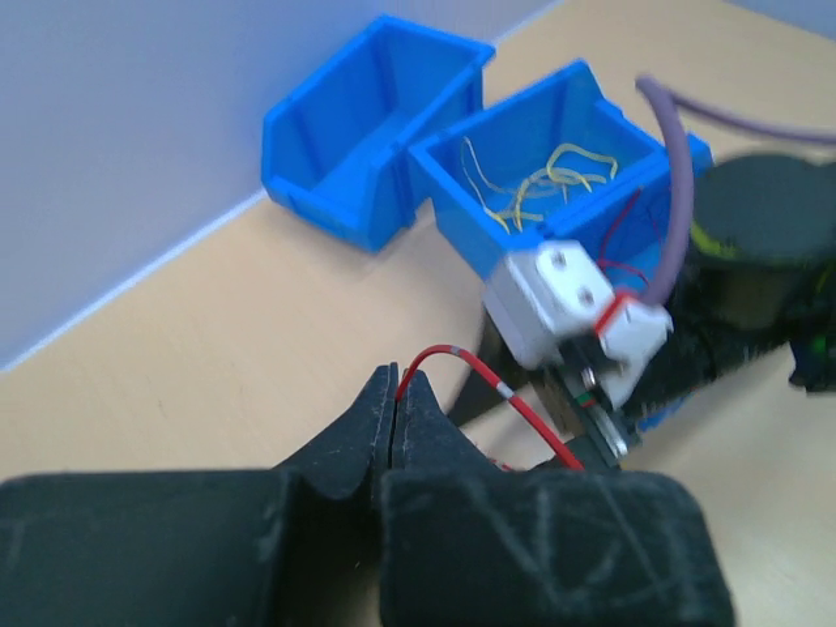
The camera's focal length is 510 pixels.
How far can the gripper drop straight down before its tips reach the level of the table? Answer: 293 mm
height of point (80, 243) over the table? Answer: 72 mm
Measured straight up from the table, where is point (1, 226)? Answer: 126 mm
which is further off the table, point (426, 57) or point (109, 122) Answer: Point (109, 122)
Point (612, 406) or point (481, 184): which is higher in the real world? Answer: Point (612, 406)
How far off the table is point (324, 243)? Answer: 0 mm
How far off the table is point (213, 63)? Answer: 157 mm
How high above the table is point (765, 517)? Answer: 0 mm
